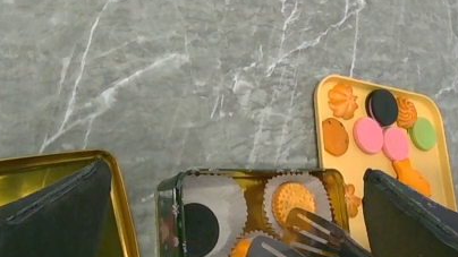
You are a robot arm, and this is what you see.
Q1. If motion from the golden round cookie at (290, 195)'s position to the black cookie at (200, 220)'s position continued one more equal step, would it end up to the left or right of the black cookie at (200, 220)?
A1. Left.

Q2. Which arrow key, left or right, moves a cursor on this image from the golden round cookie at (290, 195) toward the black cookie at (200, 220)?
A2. Left.

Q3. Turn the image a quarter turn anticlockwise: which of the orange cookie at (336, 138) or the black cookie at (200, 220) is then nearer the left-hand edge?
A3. The orange cookie.

